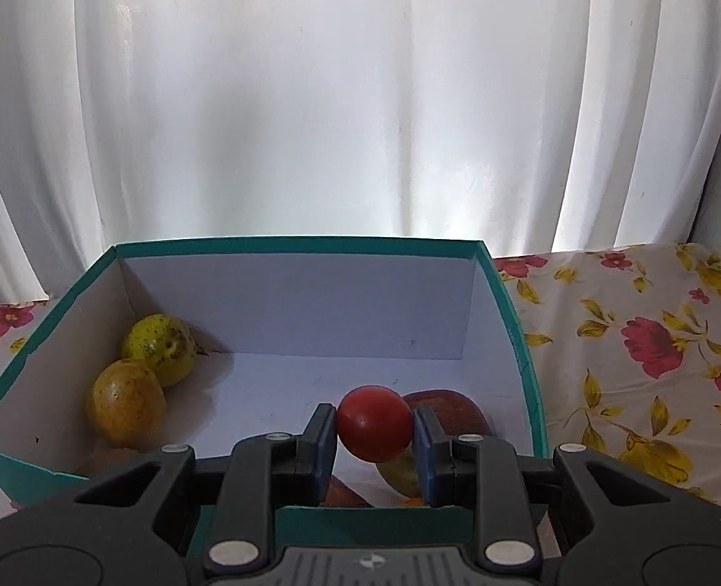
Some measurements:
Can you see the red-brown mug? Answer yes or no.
No.
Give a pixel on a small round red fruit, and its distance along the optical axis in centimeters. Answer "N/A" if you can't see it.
x=373, y=423, 12 cm
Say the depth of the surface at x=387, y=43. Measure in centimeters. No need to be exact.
38
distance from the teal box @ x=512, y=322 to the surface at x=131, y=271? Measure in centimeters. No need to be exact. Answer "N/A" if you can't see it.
29
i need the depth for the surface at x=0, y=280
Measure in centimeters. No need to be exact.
47
